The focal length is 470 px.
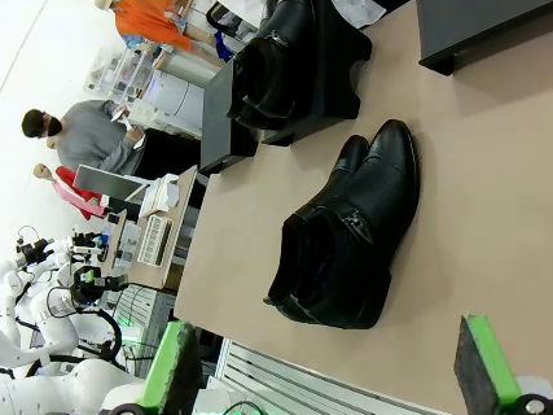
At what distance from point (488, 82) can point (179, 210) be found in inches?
76.72

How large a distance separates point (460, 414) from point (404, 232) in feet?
0.755

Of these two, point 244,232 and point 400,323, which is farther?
point 244,232

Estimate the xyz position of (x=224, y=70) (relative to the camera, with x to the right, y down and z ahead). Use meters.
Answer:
(-0.142, -0.366, 1.220)

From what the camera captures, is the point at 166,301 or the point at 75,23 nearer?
the point at 166,301

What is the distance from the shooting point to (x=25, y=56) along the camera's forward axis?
4779 millimetres

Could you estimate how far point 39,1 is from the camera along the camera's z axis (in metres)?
4.913

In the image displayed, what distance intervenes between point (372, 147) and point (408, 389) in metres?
0.308

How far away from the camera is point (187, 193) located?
7.617 feet

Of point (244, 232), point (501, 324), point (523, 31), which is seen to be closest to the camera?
point (501, 324)

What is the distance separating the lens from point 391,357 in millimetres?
503

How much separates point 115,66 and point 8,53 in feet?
4.511

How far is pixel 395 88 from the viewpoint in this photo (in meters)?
0.671

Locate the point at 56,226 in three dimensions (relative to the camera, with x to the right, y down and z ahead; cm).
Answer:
(-242.5, 20.7, 476.7)

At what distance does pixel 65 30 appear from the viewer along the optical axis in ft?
16.648

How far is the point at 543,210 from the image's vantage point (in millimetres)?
387

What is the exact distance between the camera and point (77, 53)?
202.24 inches

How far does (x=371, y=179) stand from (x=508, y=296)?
225 mm

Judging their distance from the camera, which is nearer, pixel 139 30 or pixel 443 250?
pixel 443 250

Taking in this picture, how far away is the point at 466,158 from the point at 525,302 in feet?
0.616

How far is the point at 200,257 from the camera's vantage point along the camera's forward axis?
1.202 meters

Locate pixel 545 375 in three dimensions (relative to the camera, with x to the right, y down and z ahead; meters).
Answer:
(0.225, 0.143, 0.332)

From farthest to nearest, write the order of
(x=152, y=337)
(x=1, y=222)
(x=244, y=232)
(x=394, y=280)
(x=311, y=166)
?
(x=1, y=222) → (x=152, y=337) → (x=244, y=232) → (x=311, y=166) → (x=394, y=280)
